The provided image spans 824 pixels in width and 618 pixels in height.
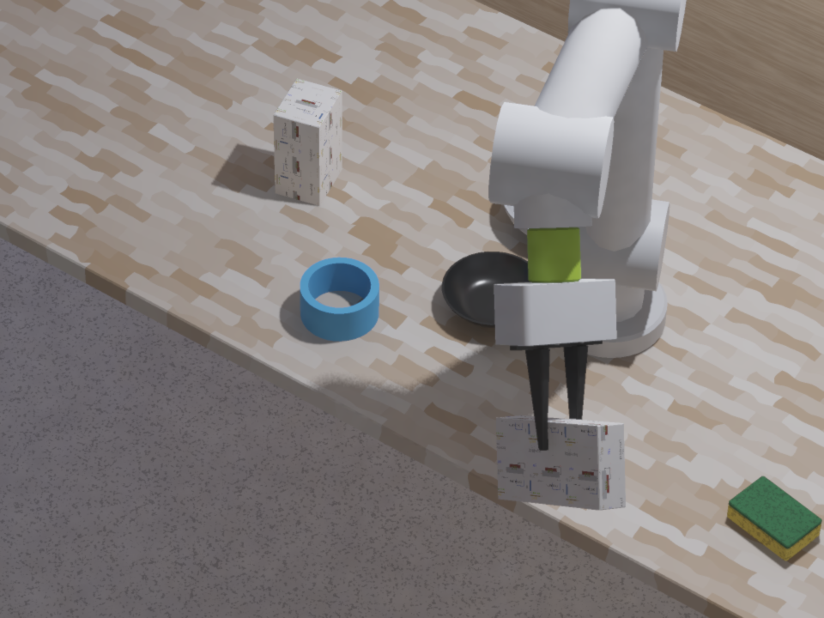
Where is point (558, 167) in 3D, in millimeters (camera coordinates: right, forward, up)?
(151, 3171, 146)

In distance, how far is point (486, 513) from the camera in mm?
4592

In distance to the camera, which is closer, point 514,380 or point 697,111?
point 514,380

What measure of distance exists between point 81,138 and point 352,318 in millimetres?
502

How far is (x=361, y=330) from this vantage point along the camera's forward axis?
3698 millimetres

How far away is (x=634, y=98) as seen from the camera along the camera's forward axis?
3.353 m

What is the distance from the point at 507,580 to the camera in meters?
4.503

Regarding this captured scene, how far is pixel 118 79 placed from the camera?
4025 mm

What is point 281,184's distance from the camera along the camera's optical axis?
152.04 inches

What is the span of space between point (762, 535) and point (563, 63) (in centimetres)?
62.1

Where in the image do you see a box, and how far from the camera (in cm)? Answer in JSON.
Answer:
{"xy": [308, 142], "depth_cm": 379.1}

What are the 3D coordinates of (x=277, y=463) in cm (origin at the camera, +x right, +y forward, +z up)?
(-20.4, 465.5, -23.5)

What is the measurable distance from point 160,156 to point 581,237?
2.062 ft

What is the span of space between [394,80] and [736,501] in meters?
0.846

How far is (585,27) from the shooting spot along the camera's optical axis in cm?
322.7

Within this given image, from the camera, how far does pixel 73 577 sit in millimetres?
4496

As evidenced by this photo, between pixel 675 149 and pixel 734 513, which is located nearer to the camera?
pixel 734 513
